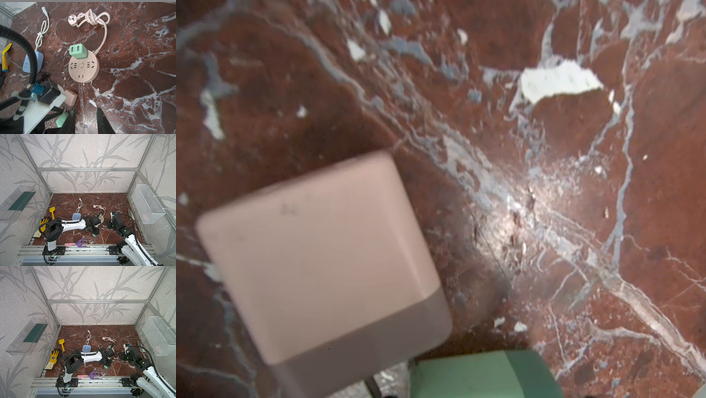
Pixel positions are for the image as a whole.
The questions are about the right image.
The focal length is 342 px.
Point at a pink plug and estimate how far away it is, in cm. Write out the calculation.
Pixel: (324, 263)
Opposite edges: (288, 180), (368, 377)
Size in the image = sqrt((368 - 288)**2 + (377 - 180)**2) = 213 px
Actual size ~ 4.6 cm
Distance from the camera = focal length * actual size / size in the image = 342 * 4.6 / 213 = 7.4 cm
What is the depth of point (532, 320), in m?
0.12
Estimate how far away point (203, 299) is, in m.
0.09
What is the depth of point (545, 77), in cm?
10.3
